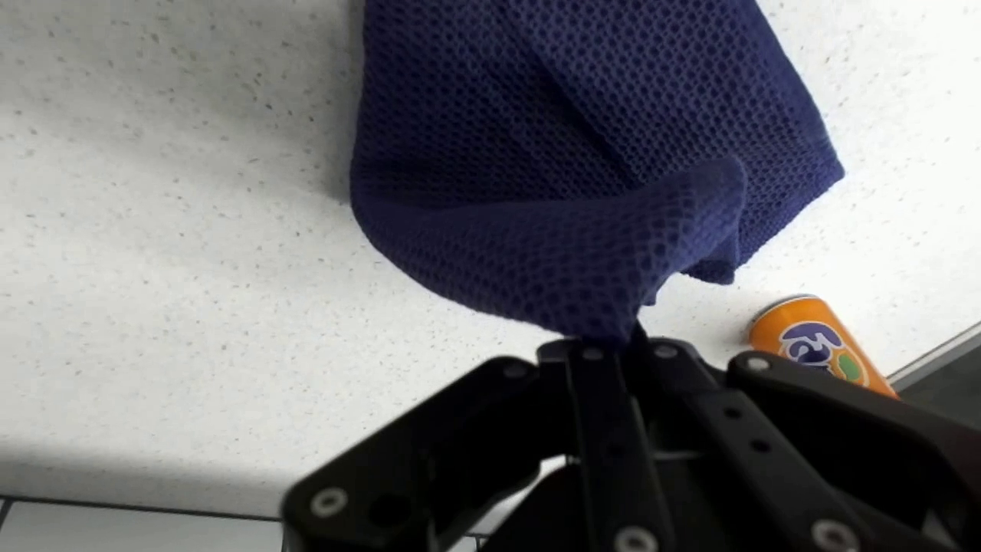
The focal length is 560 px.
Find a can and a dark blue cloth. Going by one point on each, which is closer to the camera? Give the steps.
Can: pixel (798, 330), depth ≈ 36.2 cm
Dark blue cloth: pixel (594, 150), depth ≈ 25.2 cm
Comparison: 25.2 < 36.2
Answer: dark blue cloth
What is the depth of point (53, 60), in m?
0.21
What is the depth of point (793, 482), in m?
0.08
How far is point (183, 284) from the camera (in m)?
0.29
